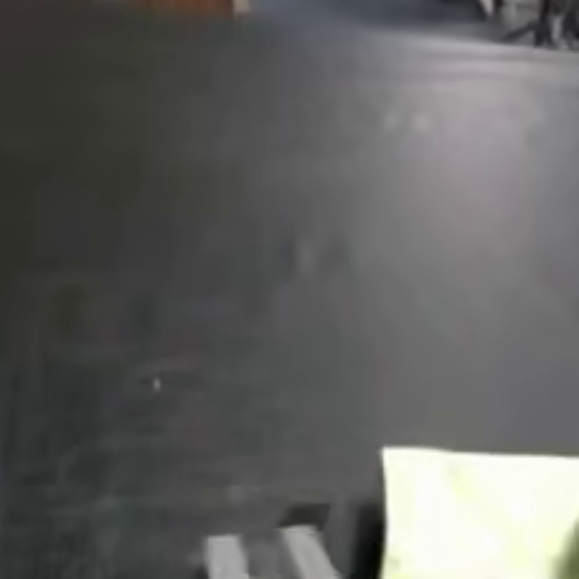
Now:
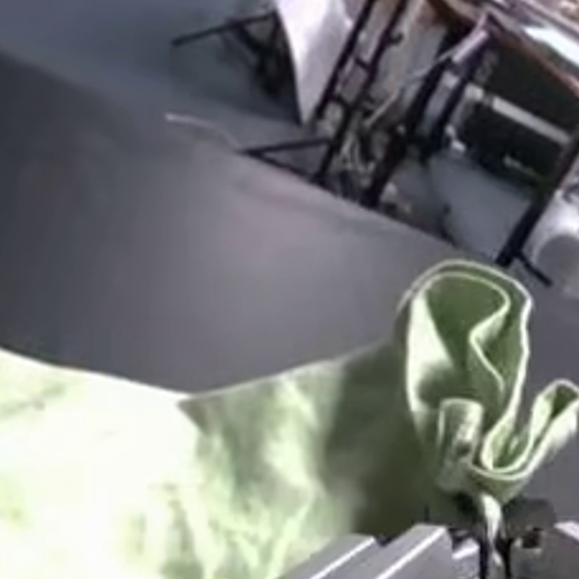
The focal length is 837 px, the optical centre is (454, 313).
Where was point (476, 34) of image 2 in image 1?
out of view
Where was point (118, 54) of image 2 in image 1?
[304, 9]
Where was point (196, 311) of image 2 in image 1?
out of view
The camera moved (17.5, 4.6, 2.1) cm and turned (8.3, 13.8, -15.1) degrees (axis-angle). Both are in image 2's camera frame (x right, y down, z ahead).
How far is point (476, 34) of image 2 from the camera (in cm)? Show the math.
Same point in image 1: out of view, so can't triangulate
Depth by eye: about 215.2 cm
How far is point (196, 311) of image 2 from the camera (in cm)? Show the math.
Same point in image 1: out of view, so can't triangulate
Depth by eye: about 42.5 cm
